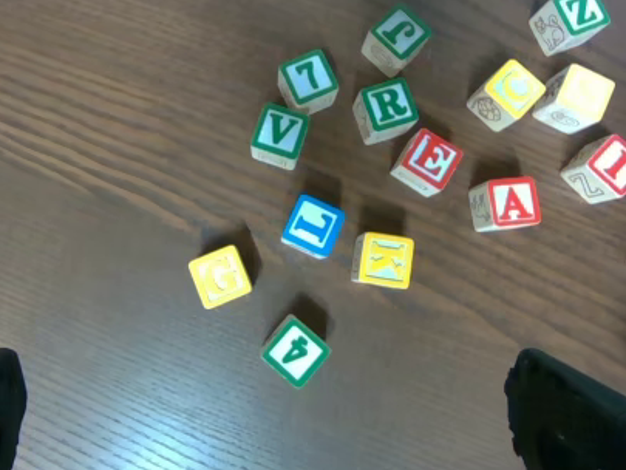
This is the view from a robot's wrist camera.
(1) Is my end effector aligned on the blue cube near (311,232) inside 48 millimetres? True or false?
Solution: False.
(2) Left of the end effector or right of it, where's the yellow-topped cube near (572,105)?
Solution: Going by the photo, right.
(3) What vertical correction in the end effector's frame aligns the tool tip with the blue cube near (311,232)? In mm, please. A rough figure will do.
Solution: The up/down move of the end effector in its own frame that lines it up with the blue cube near (311,232) is 77 millimetres down.
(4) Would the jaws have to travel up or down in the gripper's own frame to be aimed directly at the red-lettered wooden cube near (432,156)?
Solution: It's down.
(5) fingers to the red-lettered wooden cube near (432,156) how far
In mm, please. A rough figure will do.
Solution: 245 millimetres away.
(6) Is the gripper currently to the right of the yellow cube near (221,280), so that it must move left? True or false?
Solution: True.
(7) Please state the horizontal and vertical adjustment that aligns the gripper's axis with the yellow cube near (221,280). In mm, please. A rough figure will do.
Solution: It's 23 millimetres to the left and 101 millimetres down in the gripper's frame.
